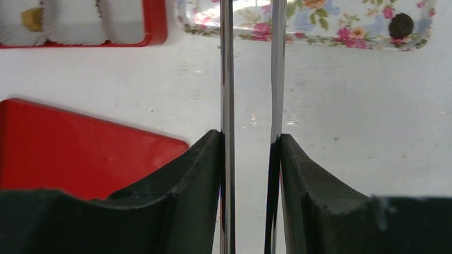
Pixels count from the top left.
1. tcp to the flowered tray seen at (341, 14) along the approach axis, how far
[centimeters] Digits only.
22.5
2. Sideways move to line up with the chocolate seen at (400, 27), please. [centimeters]
right: 16.2
3. Does the end effector need a leftward or rightward shift to align with the flowered tray seen at (341, 14)?
right
4. How far forward along the gripper's pointing direction does the chocolate seen at (400, 27) sit relative to the gripper's fingertips? [centimeters] Digits only.
20.5
